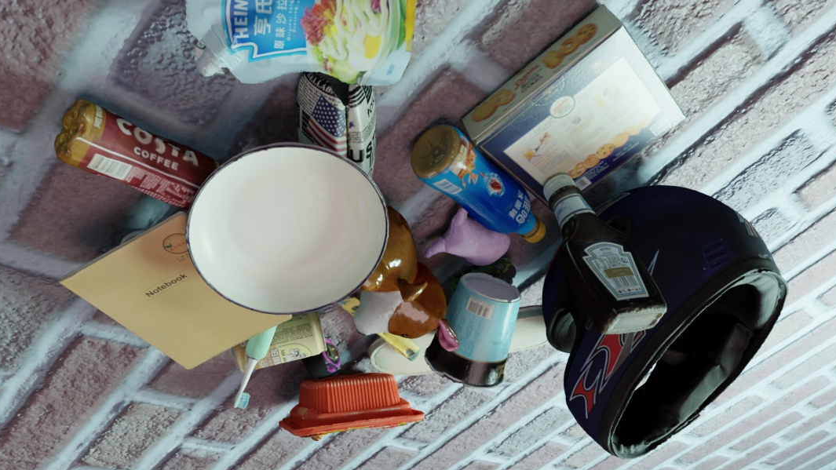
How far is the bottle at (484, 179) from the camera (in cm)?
81.4
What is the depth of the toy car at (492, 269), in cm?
95.8
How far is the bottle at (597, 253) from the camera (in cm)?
75.8
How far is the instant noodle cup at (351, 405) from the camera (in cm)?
102.3
